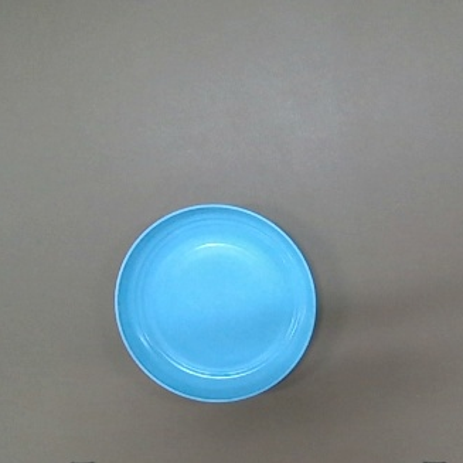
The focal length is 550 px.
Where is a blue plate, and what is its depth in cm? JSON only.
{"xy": [214, 285], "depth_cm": 55.5}
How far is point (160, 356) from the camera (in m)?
0.56
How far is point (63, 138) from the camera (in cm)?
54.0
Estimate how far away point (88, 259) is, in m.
0.56
